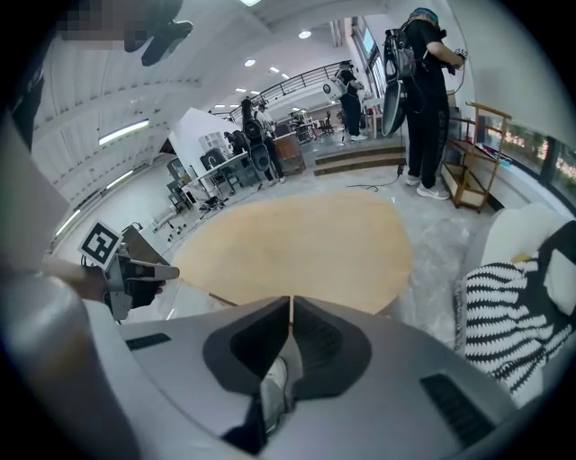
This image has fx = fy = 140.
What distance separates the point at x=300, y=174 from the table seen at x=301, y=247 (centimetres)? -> ~239cm
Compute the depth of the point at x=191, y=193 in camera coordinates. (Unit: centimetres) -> Estimated at 358cm.
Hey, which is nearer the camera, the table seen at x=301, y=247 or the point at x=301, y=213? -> The table seen at x=301, y=247 is closer to the camera.
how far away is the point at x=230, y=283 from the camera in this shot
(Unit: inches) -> Roughly 12in from the viewpoint.
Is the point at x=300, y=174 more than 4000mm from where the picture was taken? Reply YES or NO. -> NO
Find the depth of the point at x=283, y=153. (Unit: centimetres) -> Depth: 229cm.
